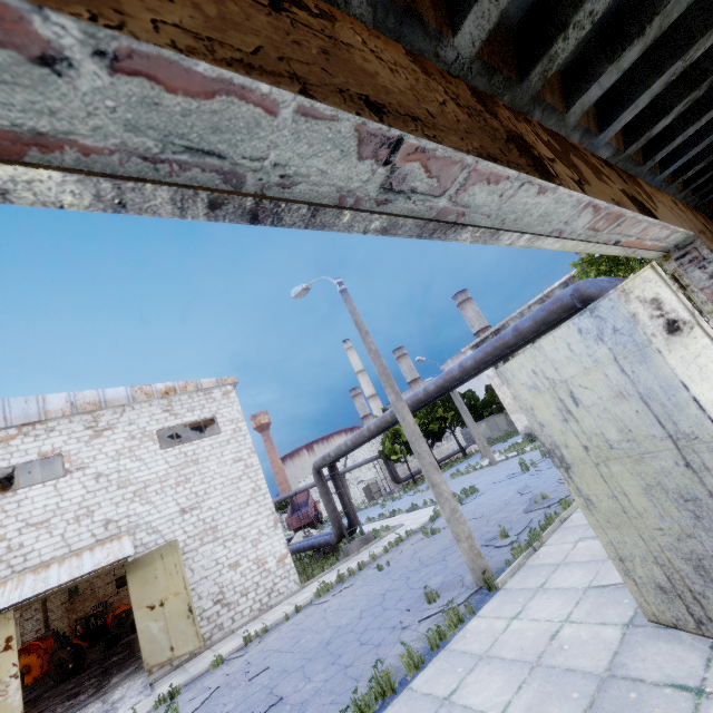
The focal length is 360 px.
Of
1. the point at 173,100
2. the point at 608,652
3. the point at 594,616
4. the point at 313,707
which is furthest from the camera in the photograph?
the point at 313,707

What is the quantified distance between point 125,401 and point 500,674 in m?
17.9

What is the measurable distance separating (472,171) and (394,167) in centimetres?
31

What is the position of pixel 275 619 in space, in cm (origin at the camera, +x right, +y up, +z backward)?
(-304, -993, -1344)

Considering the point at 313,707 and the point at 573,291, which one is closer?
the point at 313,707

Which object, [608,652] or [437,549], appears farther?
[437,549]

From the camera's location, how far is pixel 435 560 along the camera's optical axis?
11797 millimetres

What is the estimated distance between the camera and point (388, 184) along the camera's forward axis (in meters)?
1.02

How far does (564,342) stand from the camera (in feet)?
15.1

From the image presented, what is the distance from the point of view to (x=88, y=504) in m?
14.8

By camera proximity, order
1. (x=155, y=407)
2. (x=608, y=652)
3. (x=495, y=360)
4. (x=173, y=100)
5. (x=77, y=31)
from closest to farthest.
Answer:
(x=77, y=31) → (x=173, y=100) → (x=608, y=652) → (x=495, y=360) → (x=155, y=407)

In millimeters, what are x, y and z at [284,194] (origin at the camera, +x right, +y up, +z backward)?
(-181, 409, -900)

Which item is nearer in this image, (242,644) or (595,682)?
(595,682)

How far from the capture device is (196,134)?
684 millimetres

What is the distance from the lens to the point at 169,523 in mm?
15836

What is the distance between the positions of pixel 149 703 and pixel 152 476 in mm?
8053

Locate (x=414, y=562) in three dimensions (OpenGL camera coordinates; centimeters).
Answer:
(209, -733, -1272)

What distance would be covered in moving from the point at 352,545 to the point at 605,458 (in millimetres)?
17093

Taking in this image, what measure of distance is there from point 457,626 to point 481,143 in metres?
8.55

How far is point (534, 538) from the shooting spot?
908 cm

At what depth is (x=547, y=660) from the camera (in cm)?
510

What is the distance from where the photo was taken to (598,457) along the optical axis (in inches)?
183

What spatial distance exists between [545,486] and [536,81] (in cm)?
1613
